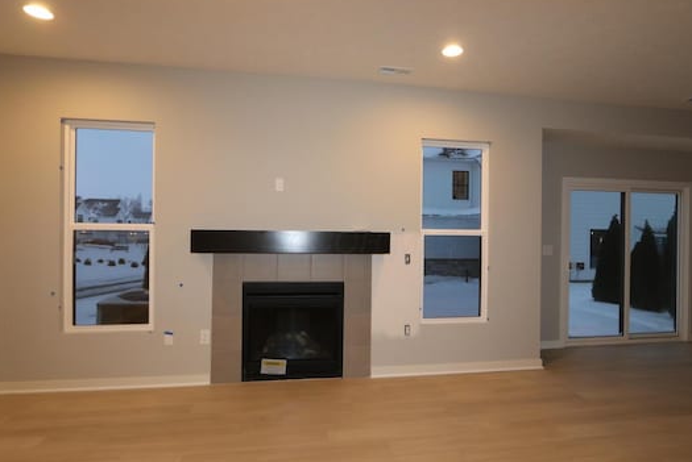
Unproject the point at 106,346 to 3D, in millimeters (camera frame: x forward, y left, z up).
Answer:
(3575, 1960, -957)

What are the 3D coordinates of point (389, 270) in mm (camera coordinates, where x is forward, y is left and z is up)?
(3868, -409, -369)

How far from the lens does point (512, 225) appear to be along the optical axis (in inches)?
158

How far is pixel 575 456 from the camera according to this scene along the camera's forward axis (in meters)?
2.37

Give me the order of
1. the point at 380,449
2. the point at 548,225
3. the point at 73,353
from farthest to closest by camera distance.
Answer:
the point at 548,225 > the point at 73,353 > the point at 380,449

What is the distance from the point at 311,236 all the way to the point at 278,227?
1.12 ft

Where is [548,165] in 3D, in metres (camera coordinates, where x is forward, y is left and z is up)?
(4.79, -2.37, 0.77)

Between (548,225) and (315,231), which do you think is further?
(548,225)

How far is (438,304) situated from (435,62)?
2153 mm

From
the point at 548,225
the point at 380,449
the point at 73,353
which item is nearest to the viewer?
the point at 380,449

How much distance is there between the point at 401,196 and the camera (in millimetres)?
3880

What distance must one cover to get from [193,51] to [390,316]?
8.90 feet

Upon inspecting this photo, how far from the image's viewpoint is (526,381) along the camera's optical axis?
12.0 ft

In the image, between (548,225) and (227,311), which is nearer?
(227,311)

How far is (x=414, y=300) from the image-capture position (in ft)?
12.7

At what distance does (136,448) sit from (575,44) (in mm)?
3909

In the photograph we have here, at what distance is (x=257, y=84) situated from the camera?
147 inches

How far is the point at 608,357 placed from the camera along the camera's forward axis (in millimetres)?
4357

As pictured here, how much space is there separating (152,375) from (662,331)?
19.3 ft

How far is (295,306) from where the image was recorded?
3.76 meters

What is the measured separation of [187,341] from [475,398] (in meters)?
2.43

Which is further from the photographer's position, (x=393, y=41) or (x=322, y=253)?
(x=322, y=253)

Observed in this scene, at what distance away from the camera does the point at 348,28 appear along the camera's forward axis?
2.84m
